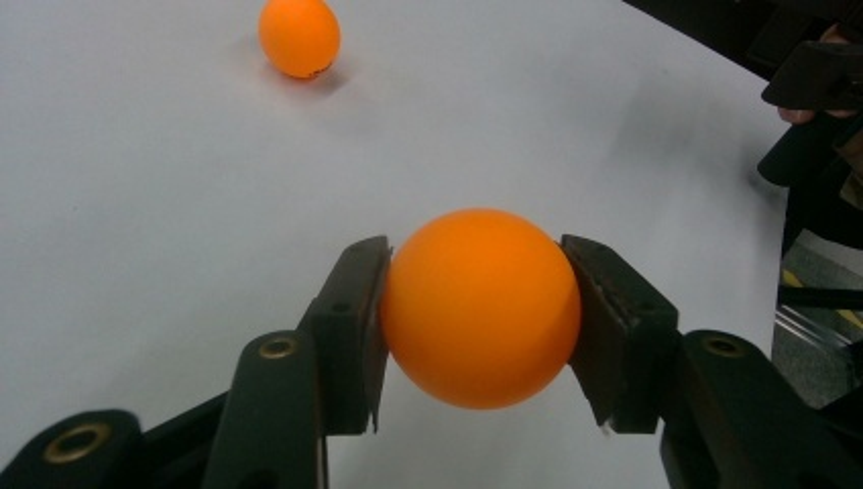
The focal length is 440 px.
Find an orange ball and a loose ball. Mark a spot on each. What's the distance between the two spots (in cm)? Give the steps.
Orange ball: pixel (479, 306), depth ≈ 6.8 cm
Loose ball: pixel (300, 37), depth ≈ 20.9 cm
Difference across the image ≈ 12.9 cm
Depth difference = 20.9 − 6.8 = 14.1 cm
Straight-line distance = √(difference across the image² + depth difference²) = √(12.9² + 14.1²) = 19.1 cm
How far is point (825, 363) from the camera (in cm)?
130.2
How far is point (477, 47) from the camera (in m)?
0.30
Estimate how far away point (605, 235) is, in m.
0.23
